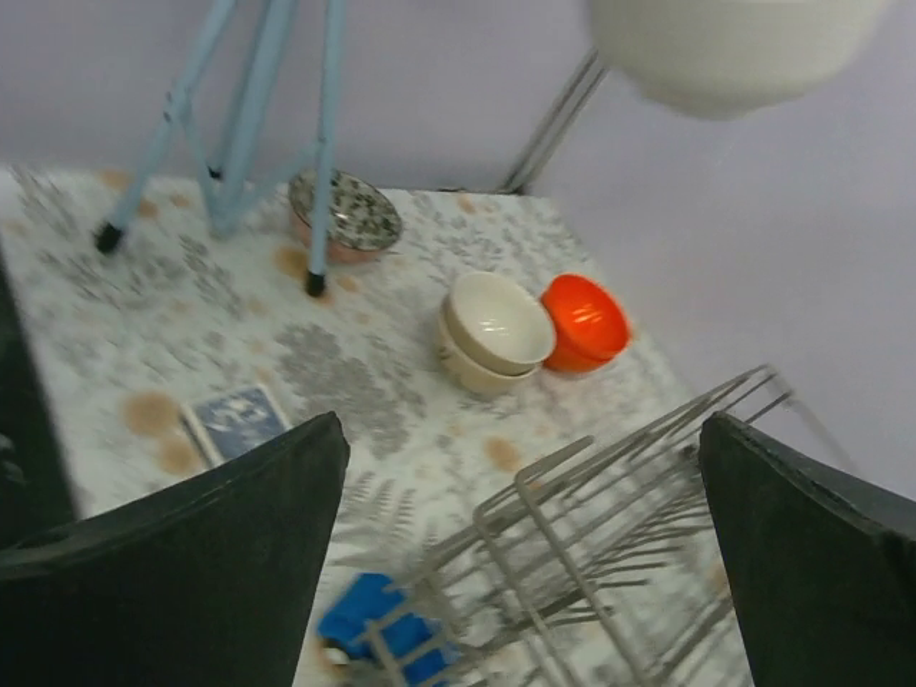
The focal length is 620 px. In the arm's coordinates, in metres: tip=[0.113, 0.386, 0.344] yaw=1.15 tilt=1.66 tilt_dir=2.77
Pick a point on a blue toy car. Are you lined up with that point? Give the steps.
Blue toy car: at (367, 603)
Going straight down, the gripper lands: below the image
Offset right in the image ≈ 0.065 m
Offset up in the image ≈ 0.084 m
Image right, in the arm's axes = (cos(yaw), sin(yaw)) = (cos(1.15), sin(1.15)) = (0.408, 0.913)
Image up, in the arm's axes = (-sin(yaw), cos(yaw)) = (-0.913, 0.408)
Move = offset right × image right + offset up × image up = 0.065 × (0.408, 0.913) + 0.084 × (-0.913, 0.408) = (-0.050, 0.094) m
Goal = tip + move = (0.113, 0.386) + (-0.050, 0.094) = (0.063, 0.480) m
Distance to move = √((-0.050)² + 0.094²) = 0.106 m
Lined up (within 0.02 m)? 0.106 ≥ 0.02, so no
